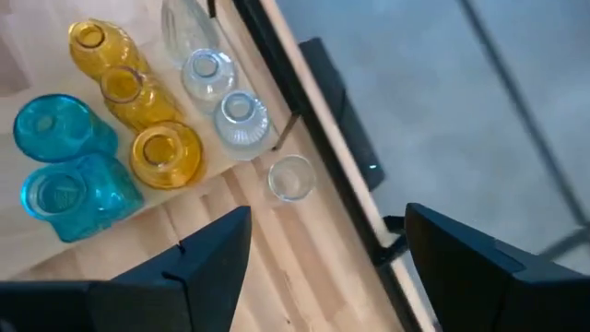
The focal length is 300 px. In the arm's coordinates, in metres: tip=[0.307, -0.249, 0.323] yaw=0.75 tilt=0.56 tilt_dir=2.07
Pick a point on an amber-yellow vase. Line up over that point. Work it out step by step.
Amber-yellow vase: at (169, 167)
Spot straight below the gripper: (272, 221)
Error right in the image ≈ -0.106 m
Error up in the image ≈ 0.049 m
Image right, in the arm's axes = (cos(yaw), sin(yaw)) = (cos(0.75), sin(0.75)) = (0.732, 0.682)
Image up, in the arm's axes = (-sin(yaw), cos(yaw)) = (-0.682, 0.732)
Move = error right × image right + error up × image up = -0.106 × (0.732, 0.682) + 0.049 × (-0.682, 0.732) = (-0.111, -0.036) m
Target = tip + move = (0.307, -0.249) + (-0.111, -0.036) = (0.196, -0.285) m
Distance to move = √((-0.111)² + (-0.036)²) = 0.117 m
Lined up to begin with (within 0.02 m)? 0.117 ≥ 0.02, so no
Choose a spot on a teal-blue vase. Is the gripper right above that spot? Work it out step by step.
Teal-blue vase: at (80, 195)
Spot straight below the gripper: (272, 221)
Error right in the image ≈ -0.168 m
Error up in the image ≈ 0.020 m
Image right, in the arm's axes = (cos(yaw), sin(yaw)) = (cos(0.75), sin(0.75)) = (0.732, 0.682)
Image up, in the arm's axes = (-sin(yaw), cos(yaw)) = (-0.682, 0.732)
Move = error right × image right + error up × image up = -0.168 × (0.732, 0.682) + 0.020 × (-0.682, 0.732) = (-0.137, -0.100) m
Target = tip + move = (0.307, -0.249) + (-0.137, -0.100) = (0.170, -0.349) m
Distance to move = √((-0.137)² + (-0.100)²) = 0.170 m
Lined up (within 0.02 m)? 0.170 ≥ 0.02, so no
